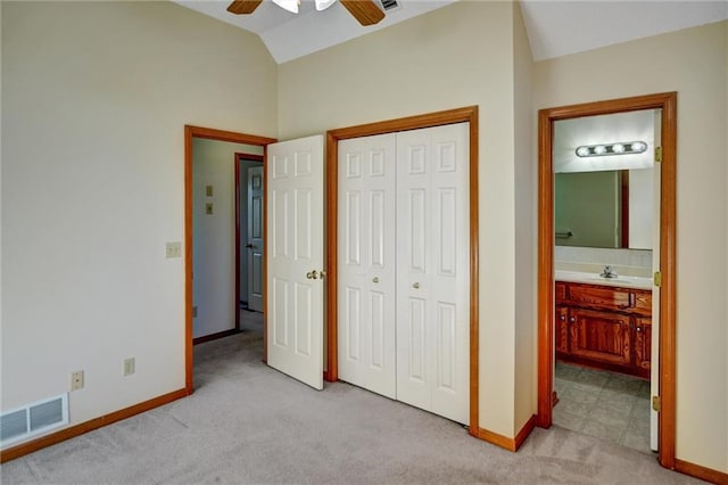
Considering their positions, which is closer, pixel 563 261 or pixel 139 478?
pixel 139 478

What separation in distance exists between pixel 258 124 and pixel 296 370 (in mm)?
2065

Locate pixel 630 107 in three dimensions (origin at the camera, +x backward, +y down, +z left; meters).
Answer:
(-2.43, -0.76, -1.50)

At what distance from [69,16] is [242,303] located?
4.40 m

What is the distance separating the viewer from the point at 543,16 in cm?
247

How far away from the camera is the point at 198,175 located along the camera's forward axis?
15.1ft

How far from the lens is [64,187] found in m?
2.57

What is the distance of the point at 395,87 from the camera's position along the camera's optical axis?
9.82 ft

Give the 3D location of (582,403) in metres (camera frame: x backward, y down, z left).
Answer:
(-3.15, 1.17, -1.59)

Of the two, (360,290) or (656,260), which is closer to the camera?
(656,260)

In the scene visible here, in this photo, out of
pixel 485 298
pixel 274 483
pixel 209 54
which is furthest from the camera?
pixel 209 54

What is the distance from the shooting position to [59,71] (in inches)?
100

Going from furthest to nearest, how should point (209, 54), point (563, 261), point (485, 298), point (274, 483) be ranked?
point (563, 261)
point (209, 54)
point (485, 298)
point (274, 483)

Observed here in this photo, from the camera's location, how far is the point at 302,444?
2551mm

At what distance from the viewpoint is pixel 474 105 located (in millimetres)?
2594

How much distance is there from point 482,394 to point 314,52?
2837 mm

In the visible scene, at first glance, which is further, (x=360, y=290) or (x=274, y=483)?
(x=360, y=290)

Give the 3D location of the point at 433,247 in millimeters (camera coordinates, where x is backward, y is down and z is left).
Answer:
(-2877, 34, -465)

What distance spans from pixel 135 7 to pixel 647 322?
14.6 ft

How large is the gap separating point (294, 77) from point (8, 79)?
1950 mm

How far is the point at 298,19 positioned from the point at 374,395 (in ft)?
9.51

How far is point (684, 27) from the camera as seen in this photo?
2.25 m

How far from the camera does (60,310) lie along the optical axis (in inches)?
102
